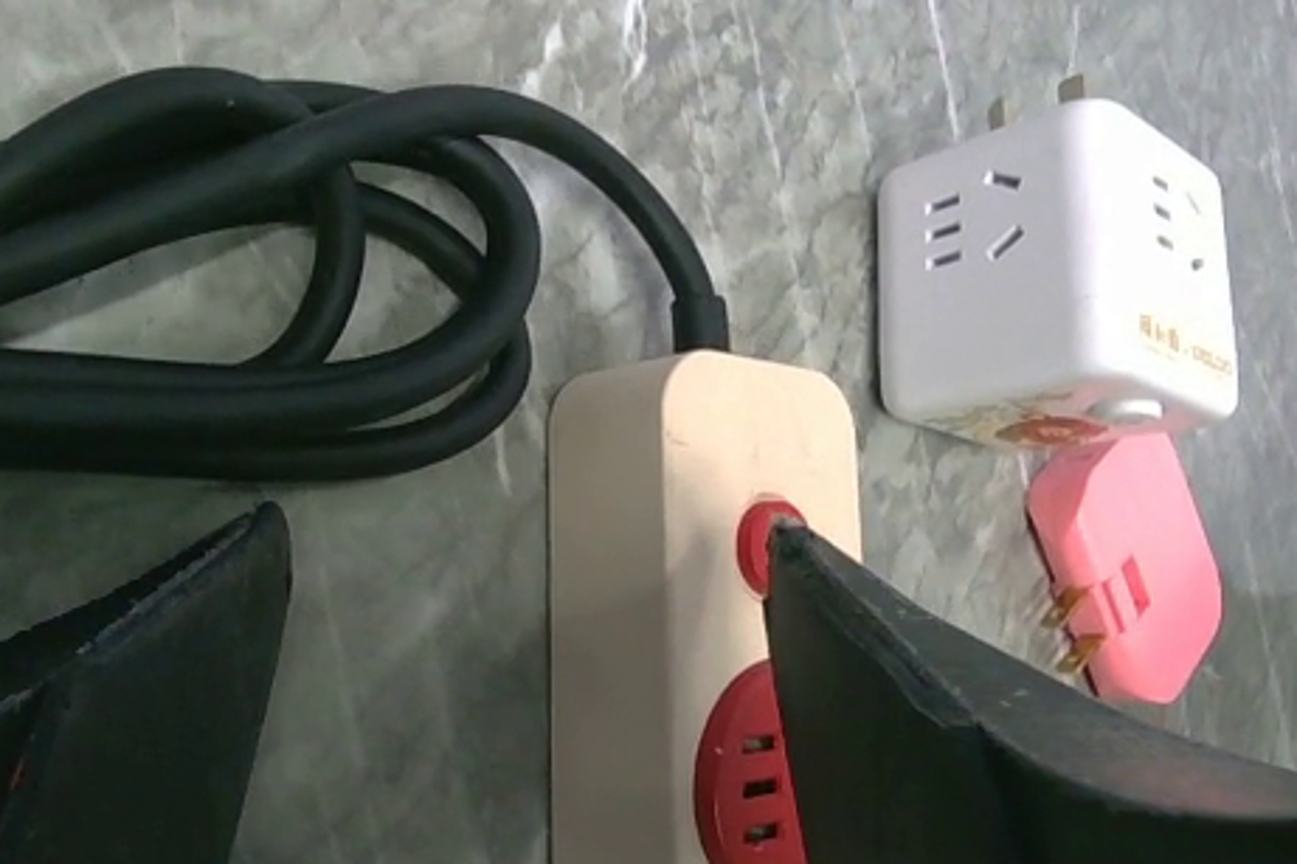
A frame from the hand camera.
What's the actual width across the white cube plug? Answer in a sentence. I'd say 71 mm.
Estimate the distance from the camera to the power strip at [687, 454]. Tell me briefly. Depth: 167 mm.
